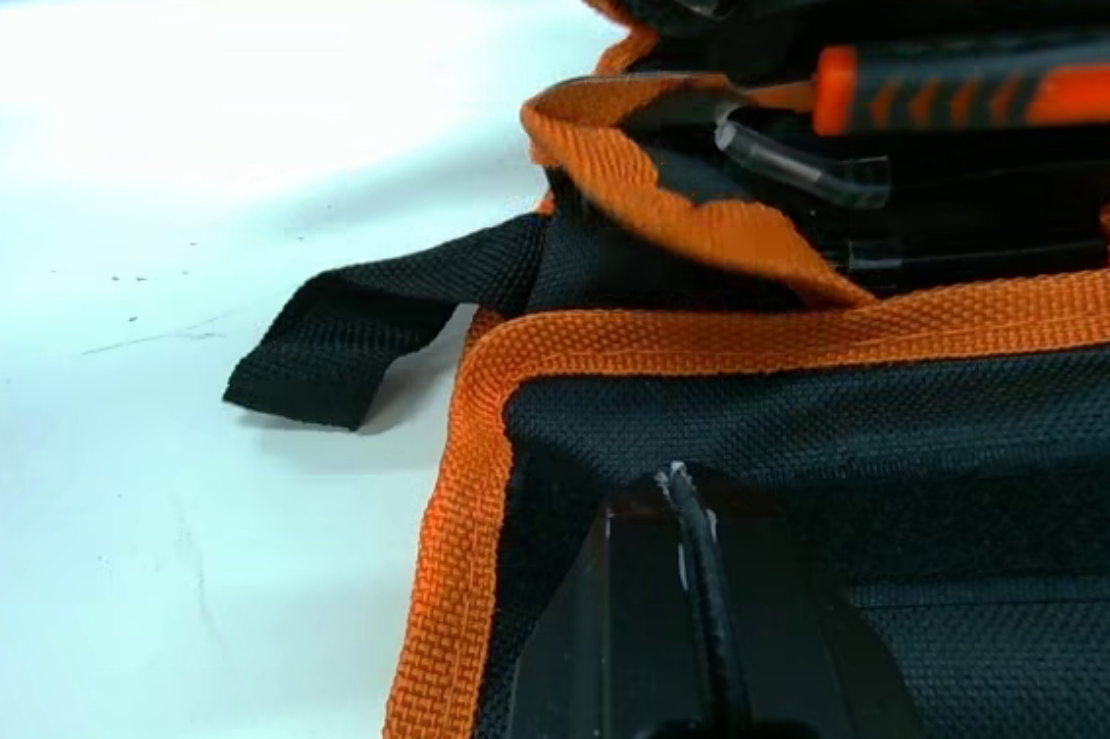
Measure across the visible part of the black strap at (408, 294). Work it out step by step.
Actual size: about 4.8 cm
Endpoints: (259, 413), (496, 226)
Size in pixels = sqrt((496 - 259)^2 + (413 - 226)^2) = 302 px
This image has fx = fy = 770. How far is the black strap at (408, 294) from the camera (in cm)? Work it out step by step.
Distance from the camera = focal length * actual size / size in pixels = 770 * 4.8 / 302 = 12.2 cm
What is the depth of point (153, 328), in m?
0.142
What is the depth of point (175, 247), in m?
0.155
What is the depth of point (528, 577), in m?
0.099
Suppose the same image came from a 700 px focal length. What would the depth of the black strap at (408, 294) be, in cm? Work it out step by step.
Distance from the camera = focal length * actual size / size in pixels = 700 * 4.8 / 302 = 11.1 cm
